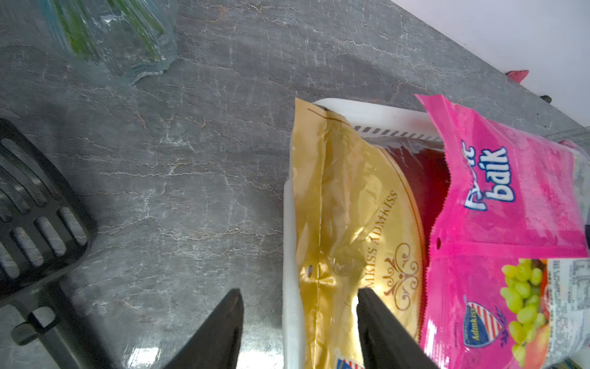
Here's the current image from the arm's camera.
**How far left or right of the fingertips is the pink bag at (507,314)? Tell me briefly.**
About 16 cm to the right, I think.

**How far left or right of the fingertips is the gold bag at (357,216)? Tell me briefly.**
About 4 cm to the right, I think.

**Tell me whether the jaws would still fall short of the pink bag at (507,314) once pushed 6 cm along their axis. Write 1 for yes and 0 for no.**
0

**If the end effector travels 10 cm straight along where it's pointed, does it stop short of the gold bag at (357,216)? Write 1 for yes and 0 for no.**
0

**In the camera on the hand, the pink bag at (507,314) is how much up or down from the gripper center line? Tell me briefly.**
Go 6 cm down.

